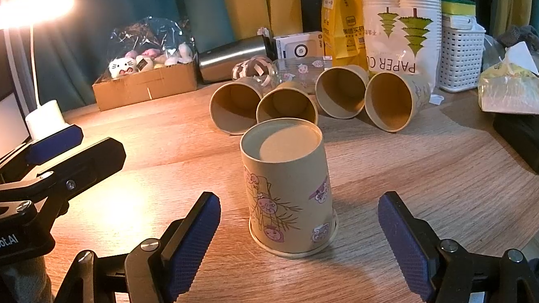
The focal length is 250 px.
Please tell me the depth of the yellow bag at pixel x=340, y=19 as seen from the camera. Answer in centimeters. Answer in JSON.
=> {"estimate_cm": 46.0}
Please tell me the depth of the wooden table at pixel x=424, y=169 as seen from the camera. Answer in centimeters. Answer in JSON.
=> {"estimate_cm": 23.9}
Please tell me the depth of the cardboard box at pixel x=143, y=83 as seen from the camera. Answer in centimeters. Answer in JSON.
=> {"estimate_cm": 46.5}
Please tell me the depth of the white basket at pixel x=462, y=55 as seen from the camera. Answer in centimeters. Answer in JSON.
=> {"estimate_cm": 35.7}
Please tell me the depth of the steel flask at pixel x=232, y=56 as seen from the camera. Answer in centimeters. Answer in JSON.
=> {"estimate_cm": 51.2}
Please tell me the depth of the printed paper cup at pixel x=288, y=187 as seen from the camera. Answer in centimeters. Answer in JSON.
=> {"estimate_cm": 14.5}
